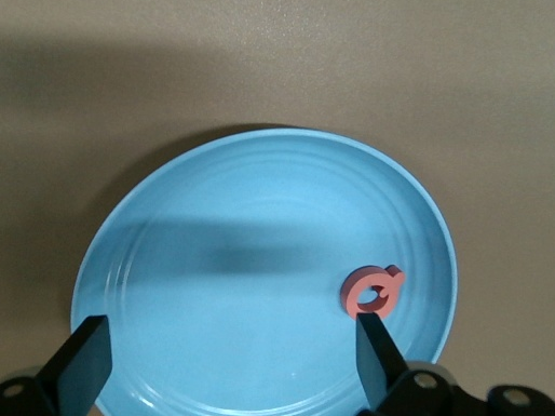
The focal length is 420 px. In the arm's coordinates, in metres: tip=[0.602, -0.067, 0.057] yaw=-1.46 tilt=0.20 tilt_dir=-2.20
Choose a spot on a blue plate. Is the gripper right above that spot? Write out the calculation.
Blue plate: pixel (217, 268)
Going straight down, the gripper lands at: (222, 254)
Offset right in the image ≈ -0.003 m
Offset up in the image ≈ -0.009 m
Image right, in the arm's axes = (cos(yaw), sin(yaw)) = (cos(-1.46), sin(-1.46)) = (0.111, -0.994)
Image up, in the arm's axes = (-sin(yaw), cos(yaw)) = (0.994, 0.111)
Move = offset right × image right + offset up × image up = -0.003 × (0.111, -0.994) + (-0.009) × (0.994, 0.111) = (-0.009, 0.002) m
New position = tip + move = (0.602, -0.067) + (-0.009, 0.002) = (0.593, -0.065) m
Distance to move = √((-0.009)² + 0.002²) = 0.009 m
Lined up (within 0.02 m)? 0.009 < 0.02, so yes
